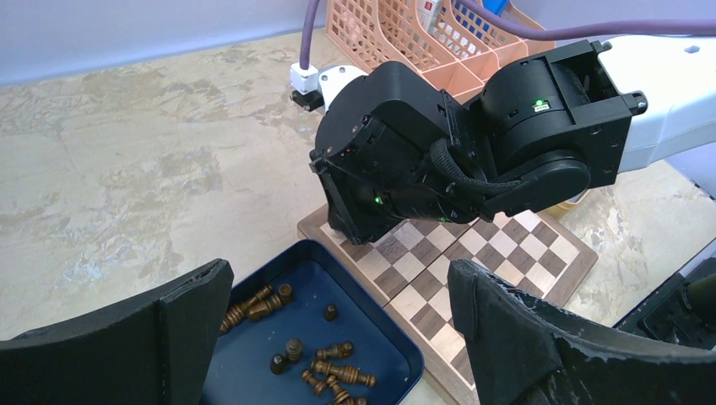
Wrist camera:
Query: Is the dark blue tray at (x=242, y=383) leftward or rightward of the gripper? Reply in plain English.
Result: In the photo, the dark blue tray is found to the left of the gripper.
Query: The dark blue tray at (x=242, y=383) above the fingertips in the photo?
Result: No.
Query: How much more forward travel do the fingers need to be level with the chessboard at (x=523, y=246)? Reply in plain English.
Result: Looking down the gripper's axis, the fingertips are behind the chessboard by 198 mm.
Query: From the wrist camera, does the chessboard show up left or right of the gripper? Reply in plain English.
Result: To grasp the chessboard, the jaws have to slide right.
